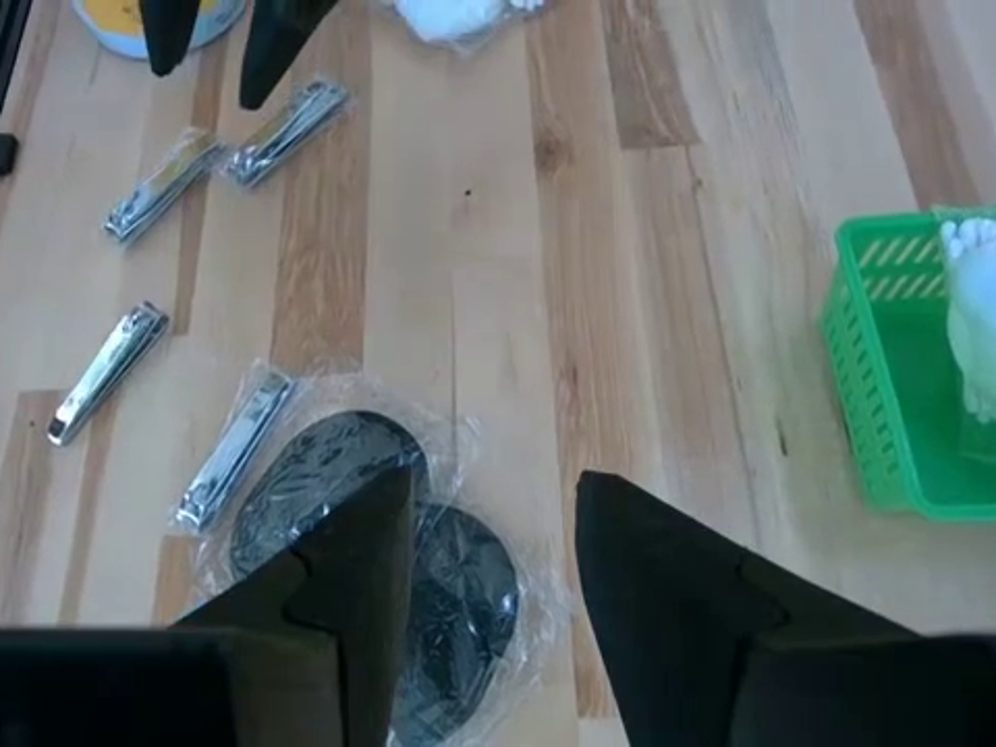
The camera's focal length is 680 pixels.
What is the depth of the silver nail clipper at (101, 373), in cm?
32.0
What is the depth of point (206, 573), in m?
0.29
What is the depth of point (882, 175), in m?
0.32
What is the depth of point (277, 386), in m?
0.32
